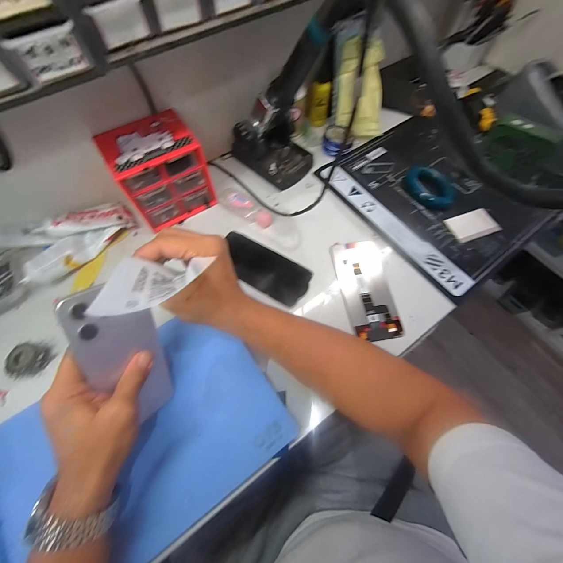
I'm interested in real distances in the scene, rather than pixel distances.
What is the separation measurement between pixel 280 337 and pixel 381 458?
1.077 feet

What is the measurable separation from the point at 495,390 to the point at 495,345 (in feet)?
0.59

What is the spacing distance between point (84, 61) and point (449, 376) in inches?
52.63

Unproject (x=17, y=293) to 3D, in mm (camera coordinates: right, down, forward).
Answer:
(-390, 18, 382)

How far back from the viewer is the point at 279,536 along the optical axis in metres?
0.40

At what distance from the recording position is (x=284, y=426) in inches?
12.44

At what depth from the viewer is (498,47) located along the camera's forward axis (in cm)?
61.0

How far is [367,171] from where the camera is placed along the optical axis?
498 millimetres

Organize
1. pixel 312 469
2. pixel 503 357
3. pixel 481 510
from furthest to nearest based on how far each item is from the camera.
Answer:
pixel 503 357
pixel 312 469
pixel 481 510

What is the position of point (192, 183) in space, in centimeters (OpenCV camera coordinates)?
(-14.6, -15.9, 42.3)

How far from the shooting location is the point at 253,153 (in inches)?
17.89

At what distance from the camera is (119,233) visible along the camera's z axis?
429 millimetres

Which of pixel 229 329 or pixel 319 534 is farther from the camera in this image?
pixel 319 534

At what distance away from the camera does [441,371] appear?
1.07 meters

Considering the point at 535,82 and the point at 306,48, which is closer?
the point at 306,48

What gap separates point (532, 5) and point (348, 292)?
2.448 ft

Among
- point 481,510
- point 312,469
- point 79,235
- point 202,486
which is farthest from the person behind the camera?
point 312,469

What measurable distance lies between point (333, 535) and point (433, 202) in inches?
20.44

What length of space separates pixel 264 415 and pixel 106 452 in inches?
6.46

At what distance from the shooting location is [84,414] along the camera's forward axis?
228mm

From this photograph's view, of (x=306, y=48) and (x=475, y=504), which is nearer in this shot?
(x=475, y=504)

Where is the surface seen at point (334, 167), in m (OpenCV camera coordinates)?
(0.102, -0.221, 0.500)

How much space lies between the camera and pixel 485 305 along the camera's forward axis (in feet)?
3.67
